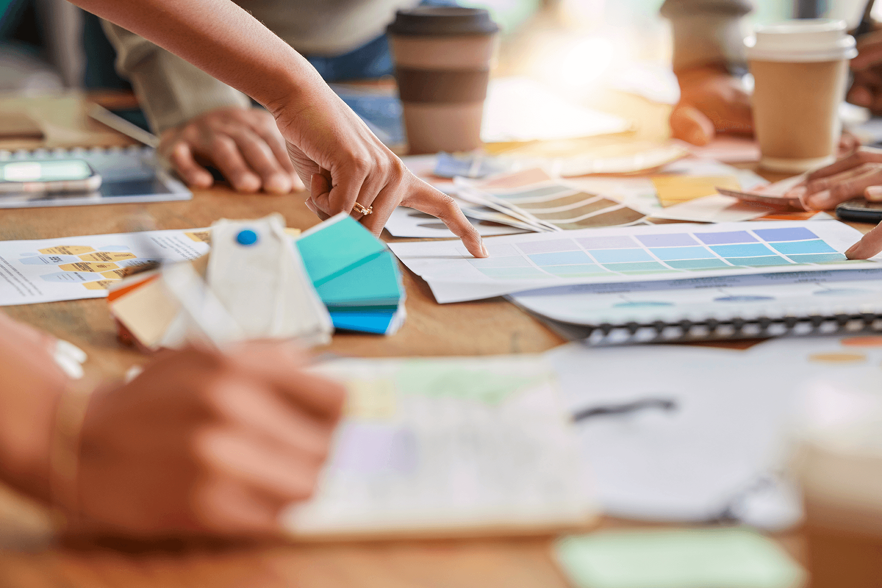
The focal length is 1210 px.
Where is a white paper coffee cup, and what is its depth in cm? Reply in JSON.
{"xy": [799, 91], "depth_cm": 102.6}
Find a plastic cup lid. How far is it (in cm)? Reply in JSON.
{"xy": [443, 21], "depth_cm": 103.2}
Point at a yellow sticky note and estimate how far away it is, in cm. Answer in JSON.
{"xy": [689, 187], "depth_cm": 98.5}
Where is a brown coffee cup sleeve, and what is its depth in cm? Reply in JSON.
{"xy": [442, 85], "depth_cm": 106.5}
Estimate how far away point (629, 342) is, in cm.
69.7
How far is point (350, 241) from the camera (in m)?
0.73
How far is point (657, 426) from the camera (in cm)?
62.7
